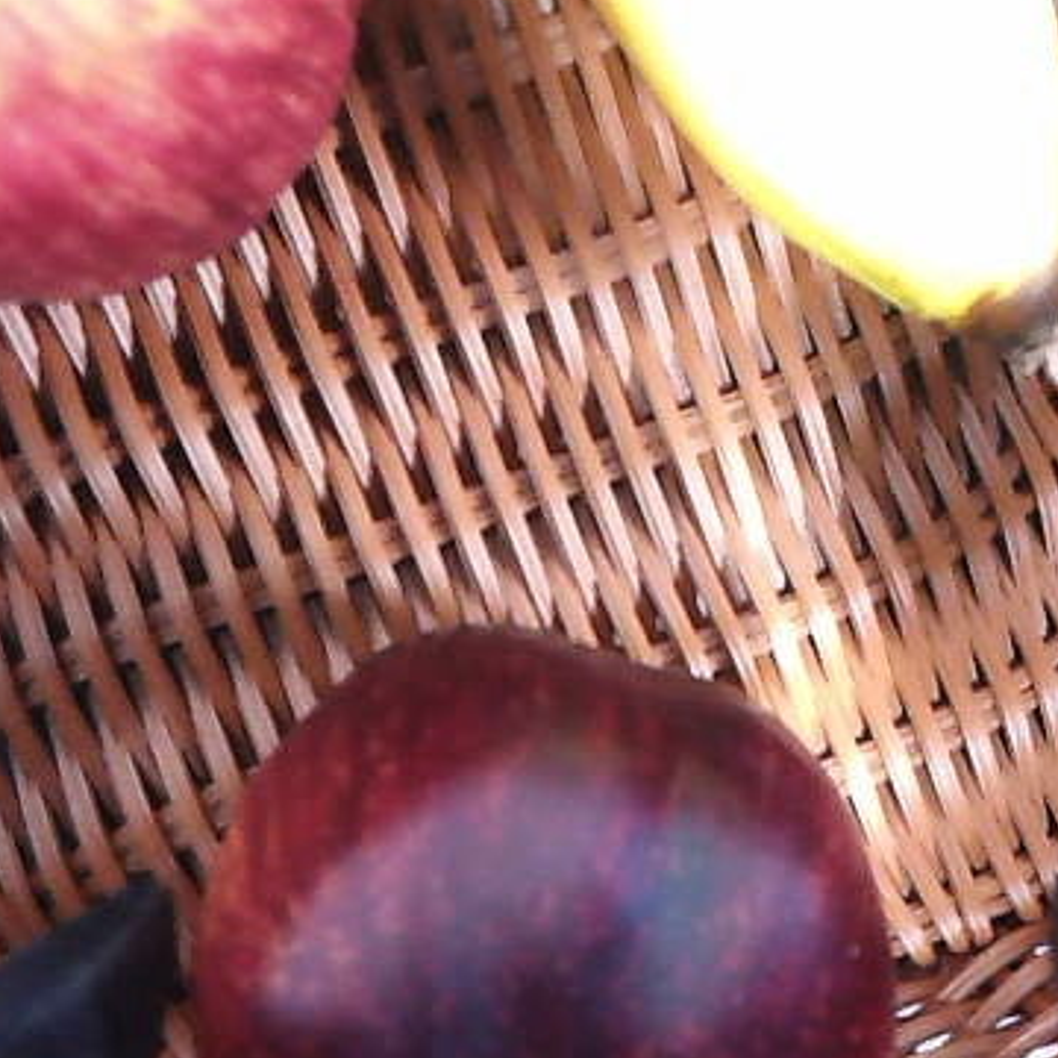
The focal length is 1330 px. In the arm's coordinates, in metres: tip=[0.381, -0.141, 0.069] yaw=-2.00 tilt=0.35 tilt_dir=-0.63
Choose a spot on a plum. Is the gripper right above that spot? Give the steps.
Plum: pixel (542, 974)
Spot straight below the gripper: (629, 909)
Gap right in the image: about -0.009 m
Gap up in the image: about 0.003 m
Image right, in the arm's axes = (cos(yaw), sin(yaw)) = (cos(-2.00), sin(-2.00)) = (-0.416, -0.909)
Image up, in the arm's axes = (-sin(yaw), cos(yaw)) = (0.909, -0.416)
Move = gap right * image right + gap up * image up = -0.009 * (-0.416, -0.909) + 0.003 * (0.909, -0.416) = (0.006, 0.007) m
Target = tip + move = (0.381, -0.141) + (0.006, 0.007) = (0.387, -0.134) m
Distance to move = sqrt(0.006^2 + 0.007^2) = 0.009 m
Lined up (within 0.02 m)? 0.009 < 0.02, so yes
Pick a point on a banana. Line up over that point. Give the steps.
Banana: pixel (859, 60)
Spot straight below the gripper: (629, 909)
Gap right in the image: about 0.019 m
Gap up in the image: about 0.075 m
Image right, in the arm's axes = (cos(yaw), sin(yaw)) = (cos(-2.00), sin(-2.00)) = (-0.416, -0.909)
Image up, in the arm's axes = (-sin(yaw), cos(yaw)) = (0.909, -0.416)
Move = gap right * image right + gap up * image up = 0.019 * (-0.416, -0.909) + 0.075 * (0.909, -0.416) = (0.060, -0.048) m
Target = tip + move = (0.381, -0.141) + (0.060, -0.048) = (0.441, -0.189) m
Distance to move = sqrt(0.060^2 + (-0.048)^2) = 0.077 m
Lined up to begin with (within 0.02 m)? 0.077 >= 0.02, so no
